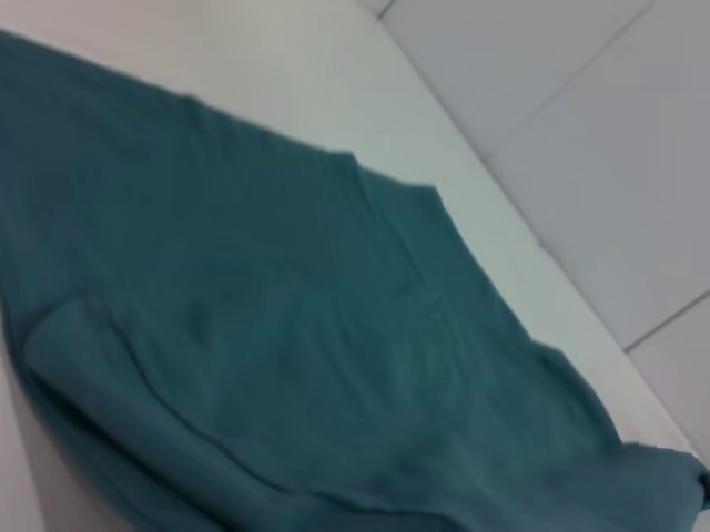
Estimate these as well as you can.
The surface at (322, 507) has a depth from the camera of 29.9 cm.
Between the blue shirt at (277, 331) and the surface at (205, 116), the lens is nearest to the blue shirt at (277, 331).
From the blue shirt at (277, 331) to the surface at (205, 116) it is 20.1 cm.
The distance between the camera and the surface at (429, 357) comes out to 48.8 cm.
When the surface at (624, 32) and the surface at (396, 130) are compared by camera distance, the farther is the surface at (624, 32).
In this image, the surface at (656, 341) is behind the surface at (146, 361) by roughly 63.0 cm.
